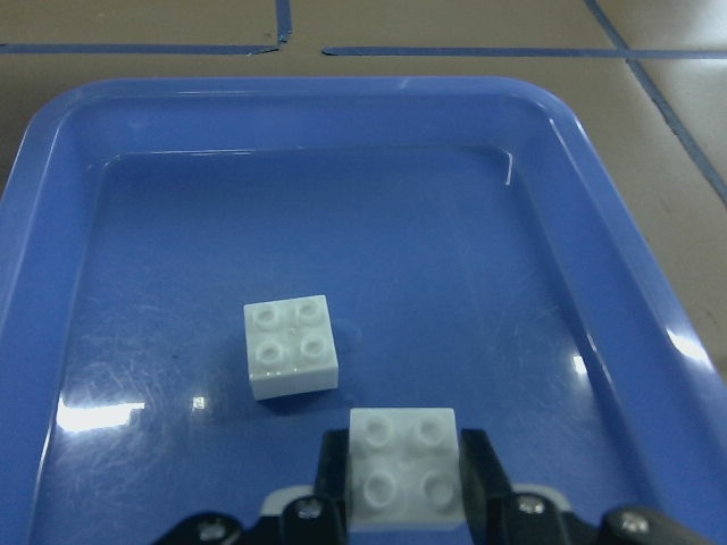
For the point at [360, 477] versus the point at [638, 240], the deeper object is the point at [638, 240].
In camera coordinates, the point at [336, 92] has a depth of 26.6 centimetres.
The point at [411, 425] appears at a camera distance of 15.4 centimetres.
